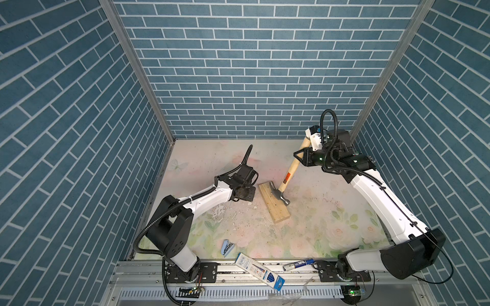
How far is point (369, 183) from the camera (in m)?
0.49
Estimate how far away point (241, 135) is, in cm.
125.4
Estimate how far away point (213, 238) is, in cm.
84.2
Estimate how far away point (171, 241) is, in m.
0.44
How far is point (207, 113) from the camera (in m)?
1.12
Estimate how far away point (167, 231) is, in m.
0.46
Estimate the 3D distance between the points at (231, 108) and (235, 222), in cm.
62.4
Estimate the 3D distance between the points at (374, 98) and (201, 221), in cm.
110.4
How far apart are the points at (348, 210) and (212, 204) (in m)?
0.70
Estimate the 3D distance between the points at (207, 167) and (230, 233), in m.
0.41
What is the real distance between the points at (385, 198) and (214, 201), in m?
0.46
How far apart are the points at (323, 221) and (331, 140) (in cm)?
48.8
